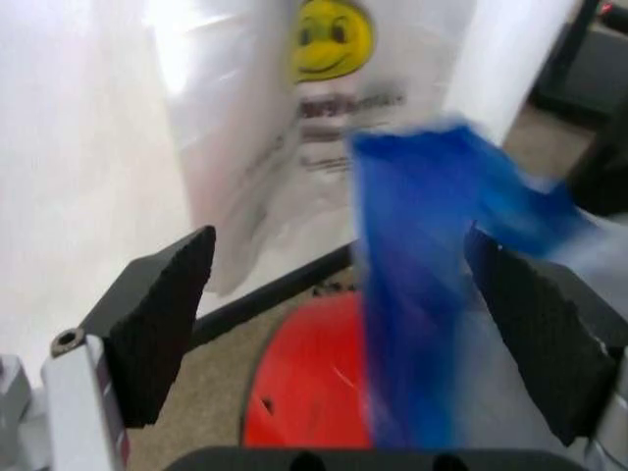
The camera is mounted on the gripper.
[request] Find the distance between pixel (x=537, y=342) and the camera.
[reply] 3.5 inches
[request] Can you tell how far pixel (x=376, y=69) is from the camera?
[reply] 13.2 inches
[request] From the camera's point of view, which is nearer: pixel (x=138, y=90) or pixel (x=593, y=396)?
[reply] Pixel (x=593, y=396)
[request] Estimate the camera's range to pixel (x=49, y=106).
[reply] 9.4 inches
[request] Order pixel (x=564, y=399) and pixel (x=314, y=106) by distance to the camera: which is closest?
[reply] Pixel (x=564, y=399)
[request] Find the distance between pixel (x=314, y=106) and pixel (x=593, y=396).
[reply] 11.9 inches
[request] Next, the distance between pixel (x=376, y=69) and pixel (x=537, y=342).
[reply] 11.5 inches
